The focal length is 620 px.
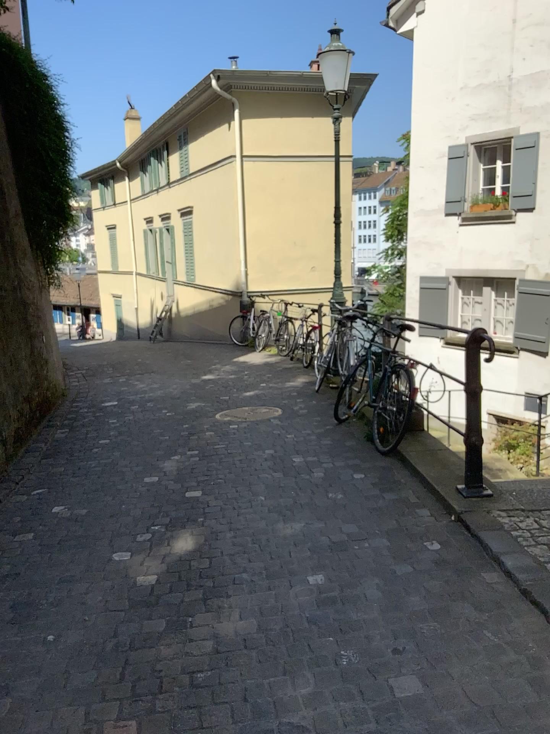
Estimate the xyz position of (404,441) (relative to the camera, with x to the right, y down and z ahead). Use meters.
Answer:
(0.99, 0.60, 4.80)

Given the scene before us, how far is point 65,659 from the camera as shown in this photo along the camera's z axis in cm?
233

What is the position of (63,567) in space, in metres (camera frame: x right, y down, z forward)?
(-1.07, 1.02, 3.09)

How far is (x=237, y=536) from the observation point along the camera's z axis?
3.32m

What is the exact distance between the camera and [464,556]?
2.89m

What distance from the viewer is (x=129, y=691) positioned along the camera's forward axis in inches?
83.4

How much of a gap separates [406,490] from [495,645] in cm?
164

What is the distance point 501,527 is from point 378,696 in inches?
55.1

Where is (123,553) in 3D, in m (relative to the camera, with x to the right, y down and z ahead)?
(-0.79, 0.98, 3.20)

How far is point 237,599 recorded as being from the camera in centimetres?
268

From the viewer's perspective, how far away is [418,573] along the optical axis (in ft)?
9.10

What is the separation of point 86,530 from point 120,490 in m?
0.67

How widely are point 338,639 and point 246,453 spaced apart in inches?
105

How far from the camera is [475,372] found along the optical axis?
340 cm

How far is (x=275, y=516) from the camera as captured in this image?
3564 millimetres

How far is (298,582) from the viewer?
2785 mm
